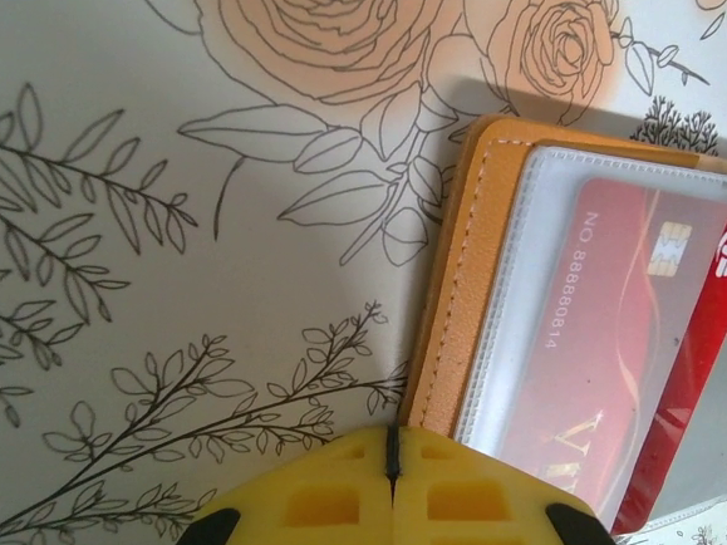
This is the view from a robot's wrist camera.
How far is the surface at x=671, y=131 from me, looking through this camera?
The depth is 10.2 cm.
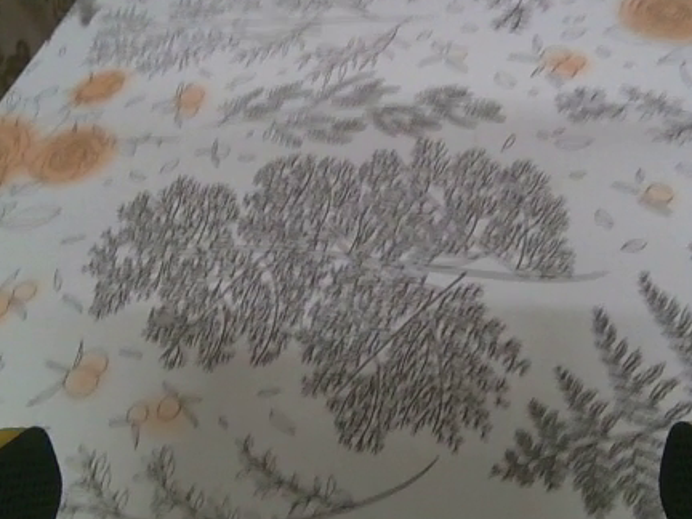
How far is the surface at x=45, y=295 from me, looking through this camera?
The depth is 20.7 cm.
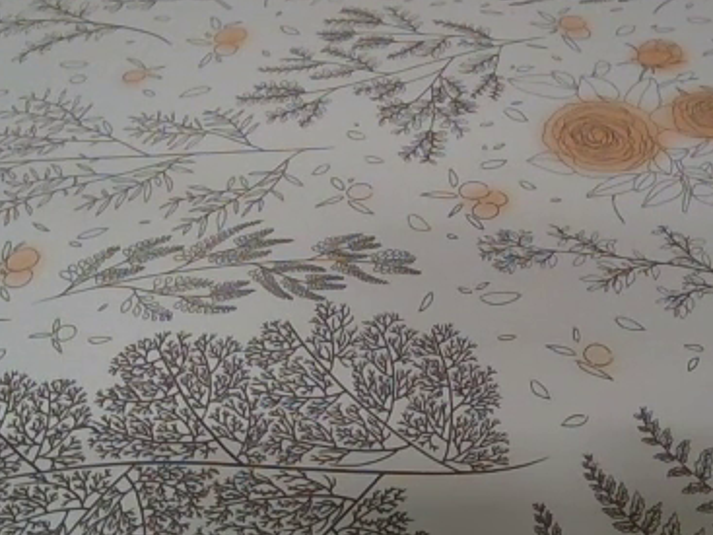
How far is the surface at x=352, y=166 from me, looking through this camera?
The depth is 25.8 cm.
